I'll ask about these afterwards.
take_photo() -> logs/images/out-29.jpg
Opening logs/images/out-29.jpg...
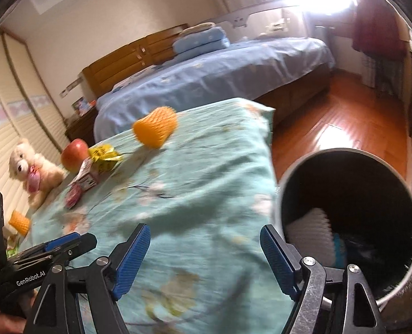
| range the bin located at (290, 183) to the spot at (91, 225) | 27.9 cm |
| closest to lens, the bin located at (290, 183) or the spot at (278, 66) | The bin located at (290, 183) |
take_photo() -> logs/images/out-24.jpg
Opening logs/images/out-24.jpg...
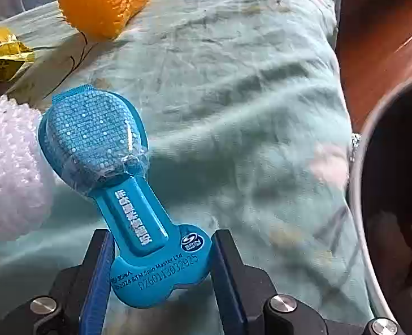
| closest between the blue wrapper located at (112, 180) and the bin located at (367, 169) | The blue wrapper |
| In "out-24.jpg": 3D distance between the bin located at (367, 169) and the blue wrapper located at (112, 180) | 12.6 cm |
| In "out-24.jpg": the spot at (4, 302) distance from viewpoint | 14.1 cm |
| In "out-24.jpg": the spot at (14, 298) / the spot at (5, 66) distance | 21.8 cm |
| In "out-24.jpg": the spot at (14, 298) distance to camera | 14.1 cm |
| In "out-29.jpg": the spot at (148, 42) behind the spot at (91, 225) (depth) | 178.2 cm |
